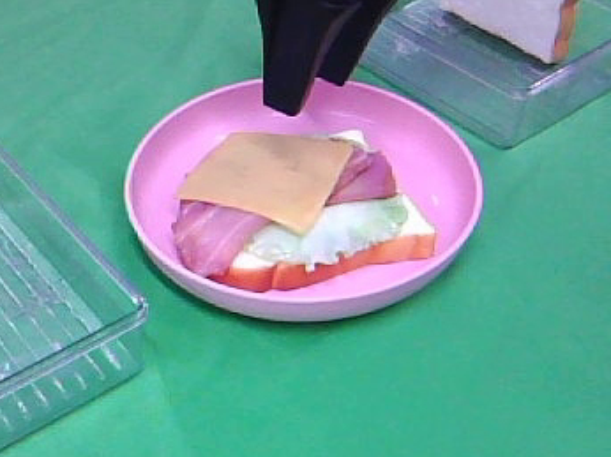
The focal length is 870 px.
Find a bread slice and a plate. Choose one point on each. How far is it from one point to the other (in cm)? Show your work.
Bread slice: pixel (523, 4), depth ~ 62.6 cm
Plate: pixel (433, 161), depth ~ 54.1 cm
Difference in the image plane ~ 15.5 cm
Depth difference = 62.6 - 54.1 = 8.5 cm
Distance = sqrt(difference in the image plane**2 + depth difference**2) = sqrt(15.5**2 + 8.5**2) = 17.7 cm
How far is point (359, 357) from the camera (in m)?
0.47
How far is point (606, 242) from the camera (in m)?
0.52
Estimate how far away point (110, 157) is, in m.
0.59
